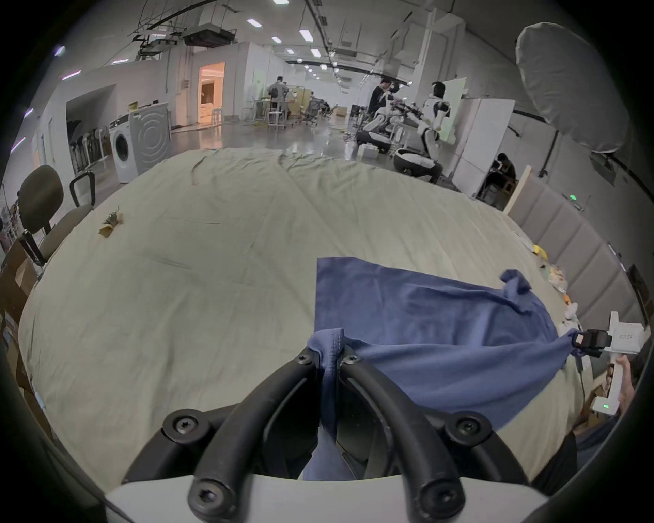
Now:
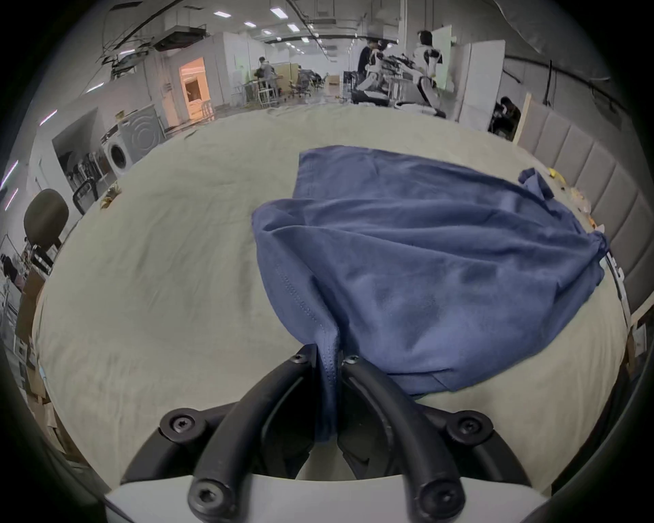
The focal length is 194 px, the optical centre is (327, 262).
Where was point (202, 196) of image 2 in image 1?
[222, 294]
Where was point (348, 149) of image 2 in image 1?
[358, 264]
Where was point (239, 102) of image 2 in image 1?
[248, 116]
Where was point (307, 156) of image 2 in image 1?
[321, 267]
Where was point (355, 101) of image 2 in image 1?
[358, 141]
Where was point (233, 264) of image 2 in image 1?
hidden
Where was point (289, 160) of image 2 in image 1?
[304, 265]
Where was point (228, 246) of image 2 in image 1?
[260, 370]
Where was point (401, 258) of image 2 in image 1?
hidden
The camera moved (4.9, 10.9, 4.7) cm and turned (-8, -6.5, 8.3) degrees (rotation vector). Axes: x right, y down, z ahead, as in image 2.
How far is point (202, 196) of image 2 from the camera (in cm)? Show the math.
In image 1: (222, 294)
Lens distortion: too large to triangulate
Estimated depth ≈ 20.0 cm
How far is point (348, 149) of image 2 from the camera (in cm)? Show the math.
In image 1: (358, 264)
Lens distortion: too large to triangulate
Estimated depth ≈ 23.8 cm
